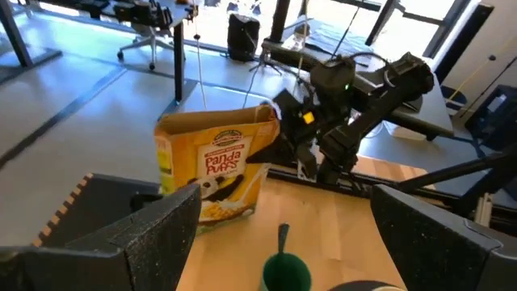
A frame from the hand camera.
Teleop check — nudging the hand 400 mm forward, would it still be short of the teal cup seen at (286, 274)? No.
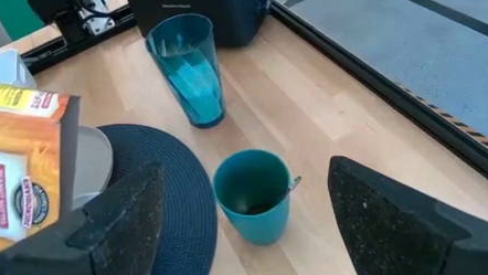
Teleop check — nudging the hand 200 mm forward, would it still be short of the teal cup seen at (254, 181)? Yes.
